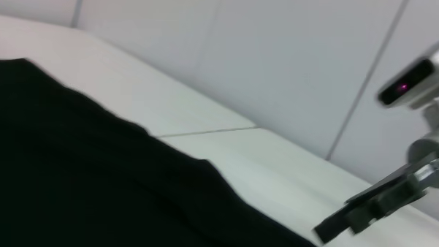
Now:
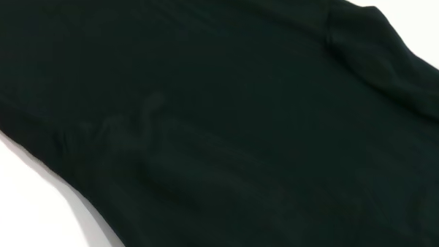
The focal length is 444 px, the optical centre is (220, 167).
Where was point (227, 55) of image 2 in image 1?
[45, 214]
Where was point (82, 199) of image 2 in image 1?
out of view
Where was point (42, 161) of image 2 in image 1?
out of view
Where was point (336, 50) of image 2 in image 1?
[169, 202]
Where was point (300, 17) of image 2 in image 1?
[134, 169]
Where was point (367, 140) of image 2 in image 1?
out of view
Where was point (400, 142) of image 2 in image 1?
out of view
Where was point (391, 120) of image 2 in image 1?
out of view
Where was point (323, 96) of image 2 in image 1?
out of view
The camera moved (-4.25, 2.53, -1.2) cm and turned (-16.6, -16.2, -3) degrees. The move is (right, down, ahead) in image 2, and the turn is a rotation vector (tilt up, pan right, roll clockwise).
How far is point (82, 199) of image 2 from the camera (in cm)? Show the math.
Match in image 1: out of view, so can't triangulate
Estimated depth ≈ 26.1 cm
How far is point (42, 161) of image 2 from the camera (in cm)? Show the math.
Match in image 1: out of view, so can't triangulate
Estimated depth ≈ 27.1 cm
